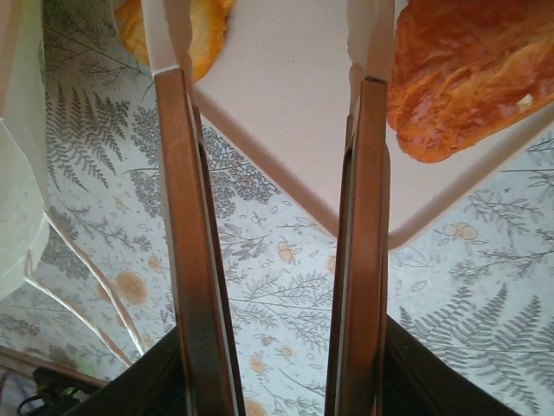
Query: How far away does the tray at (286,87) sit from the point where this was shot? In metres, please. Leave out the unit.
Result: 0.221
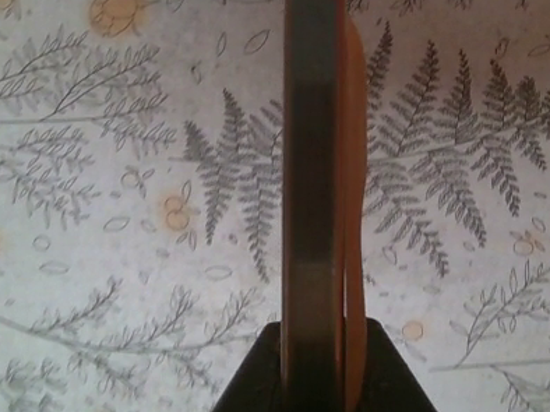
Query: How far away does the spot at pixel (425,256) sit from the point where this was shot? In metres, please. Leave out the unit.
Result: 0.217
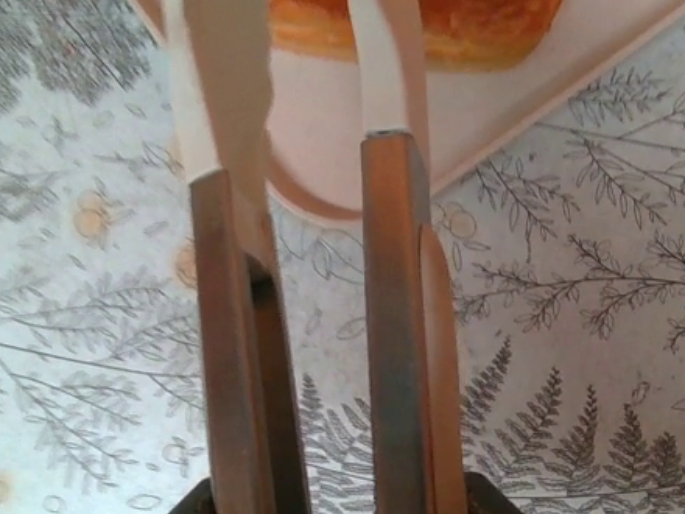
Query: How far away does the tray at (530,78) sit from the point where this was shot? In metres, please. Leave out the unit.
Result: 0.209
